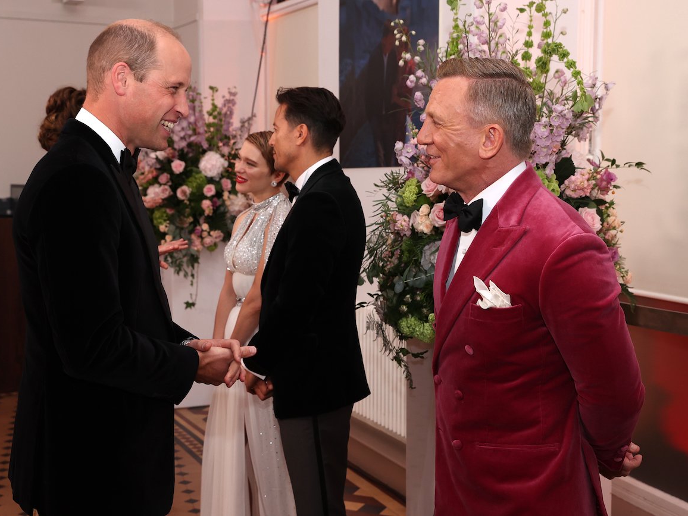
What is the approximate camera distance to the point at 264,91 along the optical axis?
247 inches

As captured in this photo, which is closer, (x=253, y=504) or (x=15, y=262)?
(x=253, y=504)

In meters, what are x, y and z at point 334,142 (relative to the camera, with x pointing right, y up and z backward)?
(-0.03, 0.43, -2.78)

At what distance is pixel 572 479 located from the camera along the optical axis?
1636mm

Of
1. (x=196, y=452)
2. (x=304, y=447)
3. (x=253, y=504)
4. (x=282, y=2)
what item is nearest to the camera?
(x=304, y=447)

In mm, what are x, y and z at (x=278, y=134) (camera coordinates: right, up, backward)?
(-239, 451, -2717)

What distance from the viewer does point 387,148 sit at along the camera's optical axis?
14.5 ft

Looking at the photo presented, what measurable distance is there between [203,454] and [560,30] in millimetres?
2310

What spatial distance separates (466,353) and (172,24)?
6527 millimetres

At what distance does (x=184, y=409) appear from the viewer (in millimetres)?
5767

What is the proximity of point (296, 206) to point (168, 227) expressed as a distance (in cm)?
295

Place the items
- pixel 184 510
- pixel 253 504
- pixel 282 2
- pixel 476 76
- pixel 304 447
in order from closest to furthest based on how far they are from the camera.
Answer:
pixel 476 76 < pixel 304 447 < pixel 253 504 < pixel 184 510 < pixel 282 2

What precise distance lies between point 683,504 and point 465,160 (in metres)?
2.29

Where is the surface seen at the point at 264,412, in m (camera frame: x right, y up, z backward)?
(-0.31, -0.60, -2.91)

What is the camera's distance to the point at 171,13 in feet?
24.3

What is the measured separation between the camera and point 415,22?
4163 mm

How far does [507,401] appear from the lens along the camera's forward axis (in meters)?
1.64

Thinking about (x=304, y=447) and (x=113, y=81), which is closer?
(x=113, y=81)

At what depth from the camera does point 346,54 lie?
15.5 feet

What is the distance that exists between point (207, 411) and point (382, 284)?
3.45m

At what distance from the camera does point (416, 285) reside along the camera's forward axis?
2.52 metres

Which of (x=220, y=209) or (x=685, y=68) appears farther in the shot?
(x=220, y=209)

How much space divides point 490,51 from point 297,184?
820 mm
